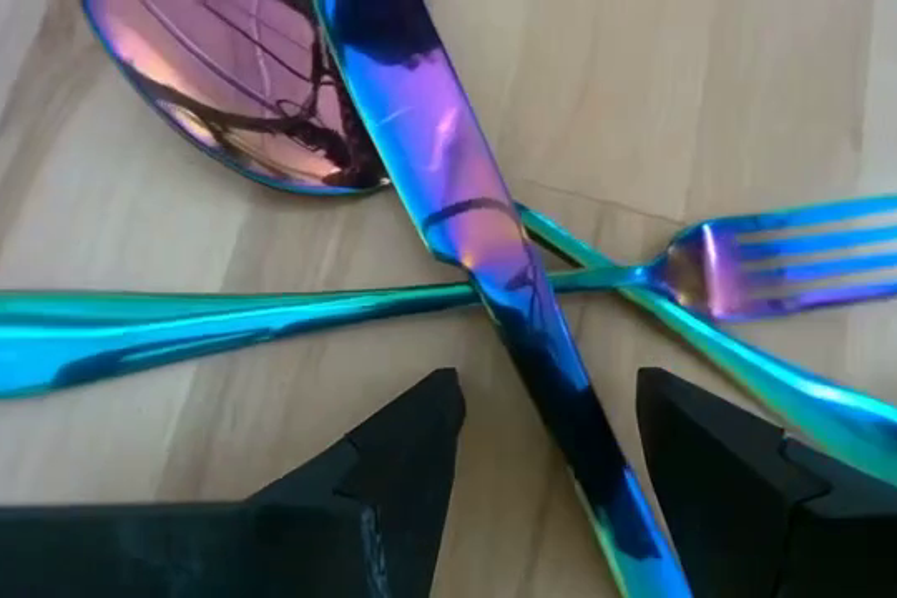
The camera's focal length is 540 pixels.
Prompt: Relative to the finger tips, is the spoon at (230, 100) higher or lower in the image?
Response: higher

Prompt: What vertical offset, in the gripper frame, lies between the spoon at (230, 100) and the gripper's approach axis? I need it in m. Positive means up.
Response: +0.057

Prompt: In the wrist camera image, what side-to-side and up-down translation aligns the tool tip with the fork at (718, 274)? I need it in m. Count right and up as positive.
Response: (+0.036, +0.022)

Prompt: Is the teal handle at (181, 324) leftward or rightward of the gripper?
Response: left

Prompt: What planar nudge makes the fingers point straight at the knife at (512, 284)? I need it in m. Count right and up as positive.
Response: (-0.008, +0.025)

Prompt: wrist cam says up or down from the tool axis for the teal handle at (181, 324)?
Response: up

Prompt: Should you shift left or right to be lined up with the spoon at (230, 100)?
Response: left

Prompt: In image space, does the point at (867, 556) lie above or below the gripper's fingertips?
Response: below

